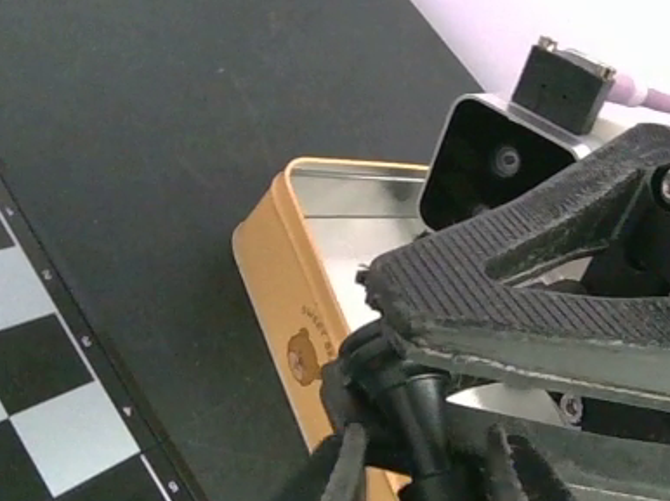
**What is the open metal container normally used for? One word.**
Storage

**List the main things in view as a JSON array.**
["open gold tin", "black gripper", "camera module with a plugged-in cable", "black and white checkered board", "dark surface"]

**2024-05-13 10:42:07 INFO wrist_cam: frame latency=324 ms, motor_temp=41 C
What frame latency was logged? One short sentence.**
The logged frame latency was 324 ms.

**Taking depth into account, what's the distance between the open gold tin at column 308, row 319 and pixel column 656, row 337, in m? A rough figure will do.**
0.24 m

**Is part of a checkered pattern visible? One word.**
Yes

